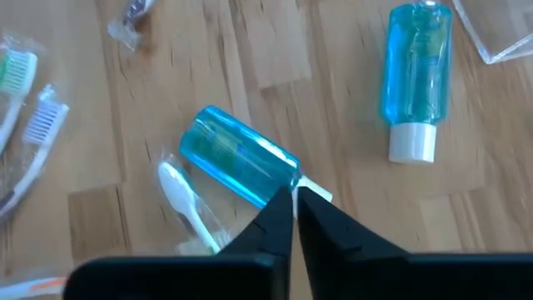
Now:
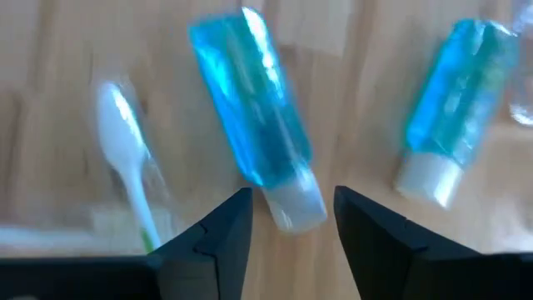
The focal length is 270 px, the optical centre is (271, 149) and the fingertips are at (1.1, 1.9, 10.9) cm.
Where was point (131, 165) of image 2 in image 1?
[189, 207]
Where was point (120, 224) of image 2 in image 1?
[195, 248]
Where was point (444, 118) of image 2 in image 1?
[407, 91]
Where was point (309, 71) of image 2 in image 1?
[291, 98]
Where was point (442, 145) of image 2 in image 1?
[412, 113]
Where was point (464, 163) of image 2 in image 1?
[434, 121]
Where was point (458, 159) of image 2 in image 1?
[428, 120]
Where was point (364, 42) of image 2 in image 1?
[324, 57]
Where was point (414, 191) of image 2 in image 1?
[403, 157]
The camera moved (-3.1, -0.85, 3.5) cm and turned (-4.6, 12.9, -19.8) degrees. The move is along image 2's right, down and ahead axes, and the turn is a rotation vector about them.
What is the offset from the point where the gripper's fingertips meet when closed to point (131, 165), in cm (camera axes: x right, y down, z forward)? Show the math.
In image 1: (189, 207)
Lens distortion: small
Corrected for the turn = (189, 207) rotated by (4.6, -12.9, 19.8) degrees = (106, 145)
Disparity in x = 106 - 131 = -25 px
Pixels from centre = 106 - 271 = -165 px
Depth = (focal length · move right - pixels from centre · move ahead) / disparity = (270 · (-3.1) - (-165) · 3.5) / (-25) = (-837 - (-577.5)) / (-25) = -259.5 / (-25) = 10.4 cm
Right of the camera = (x - centre x) · depth / focal length = (131 - 271) · 10.4 / 270 = -5.4 cm
Down from the camera = (y - centre y) · depth / focal length = (165 - 149) · 10.4 / 270 = 0.6 cm
Offset = (right, down, depth) - fingertips = (-5.4, 0.6, 10.4) - (1.1, 1.9, 10.9) = (-6.5, -1.3, -0.5) cm
Is that point where the fingertips would close? no
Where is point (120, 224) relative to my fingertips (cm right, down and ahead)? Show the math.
In image 1: (195, 248)
Lens distortion: small
Corrected for the turn = (195, 248) rotated by (4.6, -12.9, 19.8) degrees = (98, 189)
Disparity in y = 189 - 224 = -35 px
Pixels from centre = 189 - 149 = 40 px
Depth = (focal length · move down - pixels from centre · move ahead) / disparity = (270 · (-0.85) - 40 · 3.5) / (-35) = (-229.5 - 140) / (-35) = -369.5 / (-35) = 10.6 cm
Right of the camera = (x - centre x) · depth / focal length = (120 - 271) · 10.6 / 270 = -5.9 cm
Down from the camera = (y - centre y) · depth / focal length = (224 - 149) · 10.6 / 270 = 2.9 cm
Offset = (right, down, depth) - fingertips = (-5.9, 2.9, 10.6) - (1.1, 1.9, 10.9) = (-7.0, 1.0, -0.3) cm
Is that point where the fingertips would close? no
